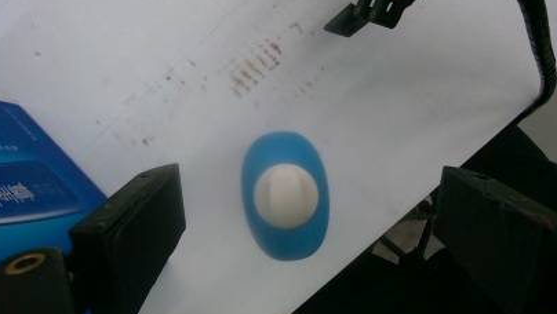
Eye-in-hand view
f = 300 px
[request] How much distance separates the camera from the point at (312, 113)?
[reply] 0.338 metres.
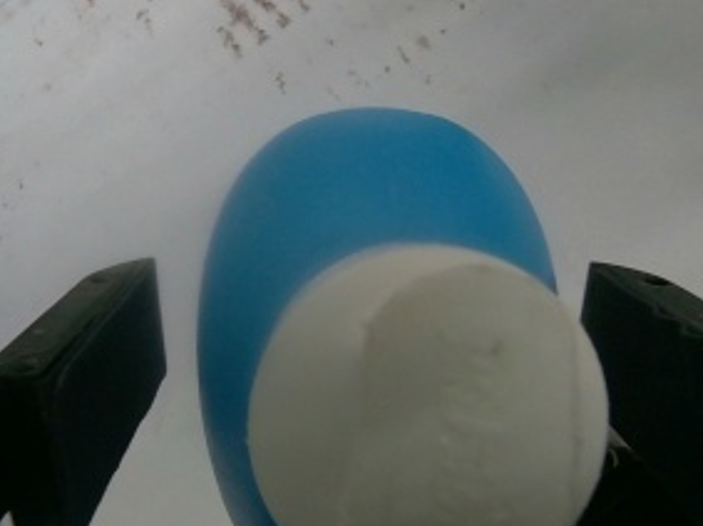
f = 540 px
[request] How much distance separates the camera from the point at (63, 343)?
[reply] 0.069 metres.
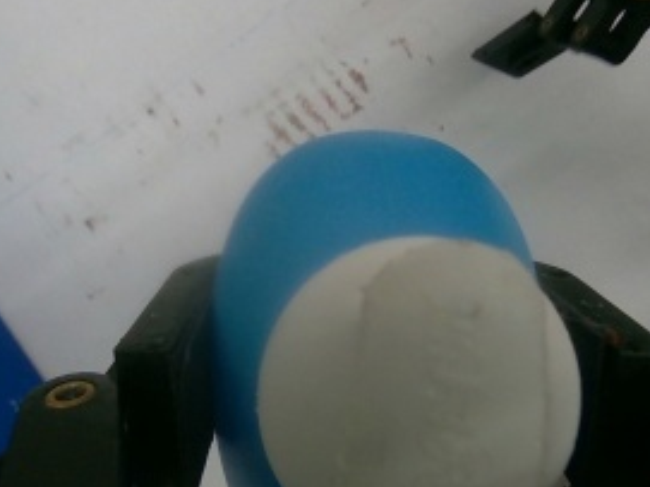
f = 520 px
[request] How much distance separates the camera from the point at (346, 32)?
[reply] 0.314 metres.
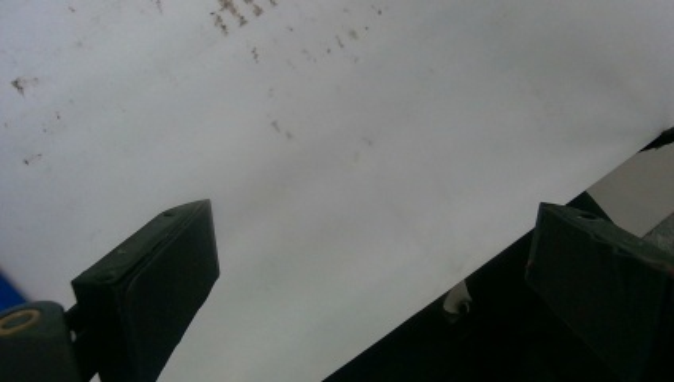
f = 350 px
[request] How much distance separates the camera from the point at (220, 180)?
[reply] 0.217 metres.
